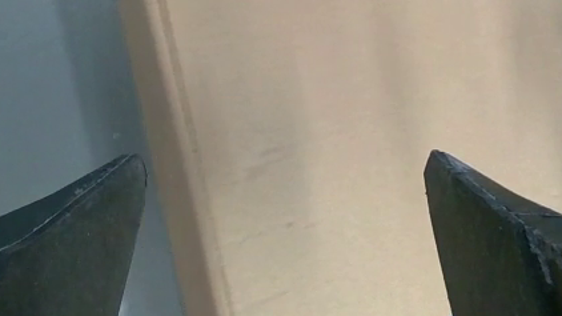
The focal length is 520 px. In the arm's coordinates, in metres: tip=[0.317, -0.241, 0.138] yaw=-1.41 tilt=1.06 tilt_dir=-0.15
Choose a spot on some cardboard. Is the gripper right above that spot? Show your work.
Cardboard: at (304, 79)
Where the gripper would land: (210, 164)
Offset right in the picture ~ 0.040 m
Offset up in the picture ~ 0.036 m
Picture right, in the arm's axes = (cos(yaw), sin(yaw)) = (cos(-1.41), sin(-1.41)) = (0.160, -0.987)
Picture up, in the arm's axes = (-sin(yaw), cos(yaw)) = (0.987, 0.160)
Move = offset right * picture right + offset up * picture up = 0.040 * (0.160, -0.987) + 0.036 * (0.987, 0.160) = (0.042, -0.034) m
Goal = tip + move = (0.317, -0.241) + (0.042, -0.034) = (0.359, -0.275) m
Distance to move = sqrt(0.042**2 + (-0.034)**2) = 0.054 m
Lined up (within 0.02 m)? 0.054 >= 0.02, so no
